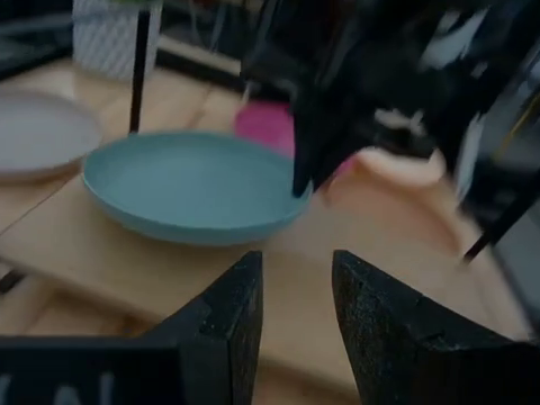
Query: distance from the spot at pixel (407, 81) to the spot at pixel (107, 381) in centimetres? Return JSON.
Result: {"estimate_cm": 26.7}
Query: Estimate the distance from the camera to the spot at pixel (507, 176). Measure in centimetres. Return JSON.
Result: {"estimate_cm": 79.0}
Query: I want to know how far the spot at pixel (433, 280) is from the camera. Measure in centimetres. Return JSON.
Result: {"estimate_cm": 35.6}
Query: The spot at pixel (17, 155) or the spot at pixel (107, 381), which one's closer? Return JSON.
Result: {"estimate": "spot at pixel (107, 381)"}
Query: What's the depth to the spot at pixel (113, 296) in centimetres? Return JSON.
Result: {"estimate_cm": 24.1}
